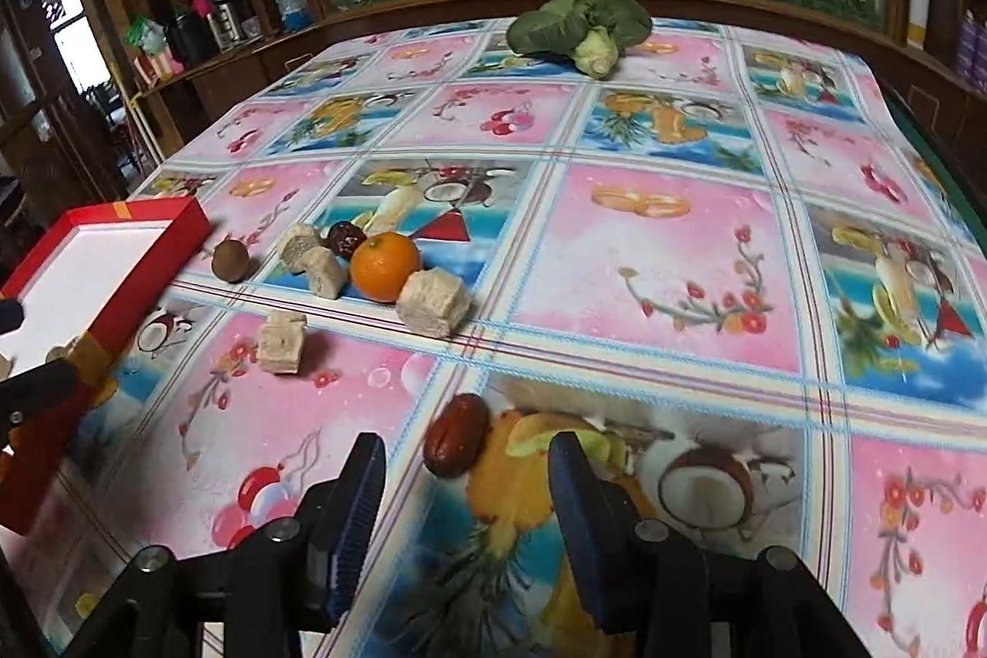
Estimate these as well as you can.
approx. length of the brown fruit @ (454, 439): 1.2 inches
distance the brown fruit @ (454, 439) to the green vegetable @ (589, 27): 15.0 inches
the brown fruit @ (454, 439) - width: 0.7 inches
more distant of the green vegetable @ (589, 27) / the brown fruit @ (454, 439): the green vegetable
